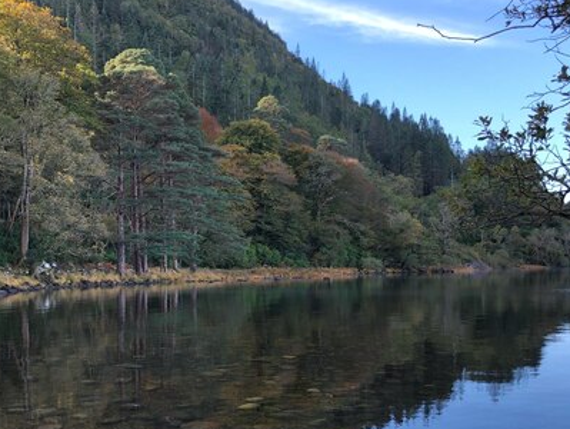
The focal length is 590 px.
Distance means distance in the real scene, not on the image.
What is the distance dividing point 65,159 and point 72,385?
85.1 ft

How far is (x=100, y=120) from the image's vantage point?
4210cm

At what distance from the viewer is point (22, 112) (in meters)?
31.7

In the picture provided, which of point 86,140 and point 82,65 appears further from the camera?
point 82,65

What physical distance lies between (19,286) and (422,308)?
20250mm

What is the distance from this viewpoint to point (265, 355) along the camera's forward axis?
40.2 ft

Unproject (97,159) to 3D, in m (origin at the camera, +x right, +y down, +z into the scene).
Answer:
(-11.26, -3.29, 35.06)

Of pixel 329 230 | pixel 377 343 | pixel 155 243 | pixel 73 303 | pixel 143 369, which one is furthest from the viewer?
pixel 329 230

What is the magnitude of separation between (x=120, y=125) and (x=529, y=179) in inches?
1543

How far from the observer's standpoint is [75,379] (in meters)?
9.41

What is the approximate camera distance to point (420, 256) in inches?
2931

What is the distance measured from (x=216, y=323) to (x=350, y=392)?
9.30m

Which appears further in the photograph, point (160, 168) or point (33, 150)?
point (160, 168)

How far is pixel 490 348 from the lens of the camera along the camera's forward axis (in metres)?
13.9

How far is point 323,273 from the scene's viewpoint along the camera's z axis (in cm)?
5993

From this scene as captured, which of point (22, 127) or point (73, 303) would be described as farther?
point (22, 127)

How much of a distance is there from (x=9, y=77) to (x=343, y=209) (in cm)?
4440

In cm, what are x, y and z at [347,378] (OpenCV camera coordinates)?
(109, 284, 1003)

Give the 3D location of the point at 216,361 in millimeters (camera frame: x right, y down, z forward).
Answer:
(-1371, 2931, 11471)

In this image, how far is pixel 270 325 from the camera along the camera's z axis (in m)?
17.6

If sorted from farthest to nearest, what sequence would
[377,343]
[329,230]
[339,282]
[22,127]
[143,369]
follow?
[329,230] > [339,282] > [22,127] > [377,343] > [143,369]

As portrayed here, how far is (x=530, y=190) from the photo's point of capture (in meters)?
3.46

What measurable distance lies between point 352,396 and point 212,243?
1624 inches
